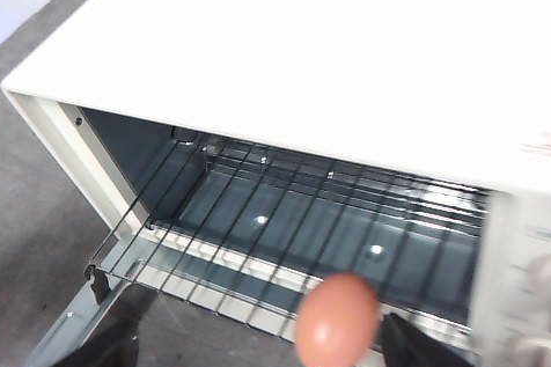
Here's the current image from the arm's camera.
in gripper frame, up/down to the oven (centimeters)? 4.7 centimeters up relative to the gripper axis.
Which side would I find the egg on relative to my fingers, left or right? Looks like right.
How much does the wrist need to advance for the fingertips to be even with the oven (centimeters)? About 15.7 centimeters.
Before grasping the oven, should you move the gripper right? Write 1 for yes and 0 for no. 1
